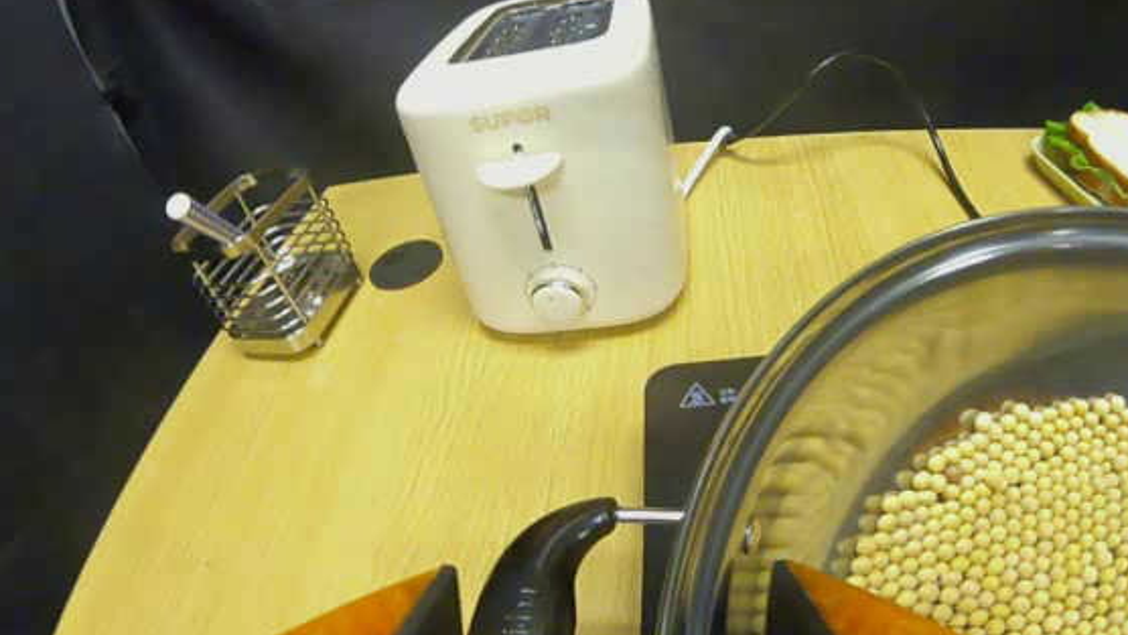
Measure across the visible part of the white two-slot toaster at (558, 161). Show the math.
True span ≈ 11.1 cm
Edges: (424, 183), (670, 144)
Span in pixels = sqrt((670 - 424)^2 + (183 - 144)^2) = 249 px
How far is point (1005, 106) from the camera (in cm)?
51.8
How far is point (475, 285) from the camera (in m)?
0.315
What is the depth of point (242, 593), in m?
0.227
